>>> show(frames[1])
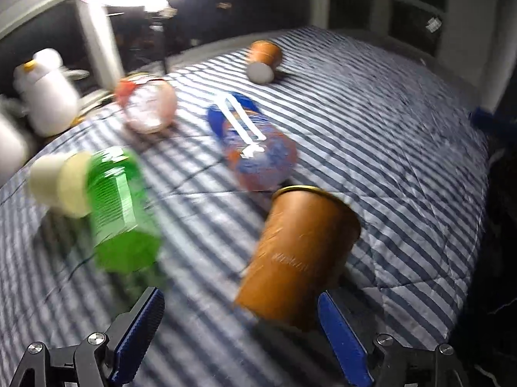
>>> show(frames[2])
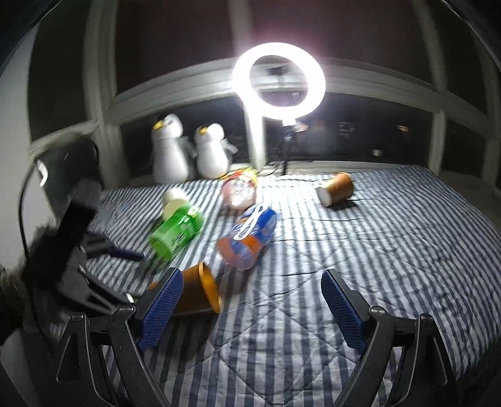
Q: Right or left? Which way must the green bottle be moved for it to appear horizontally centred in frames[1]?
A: right
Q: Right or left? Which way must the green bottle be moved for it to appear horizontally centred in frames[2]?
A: right
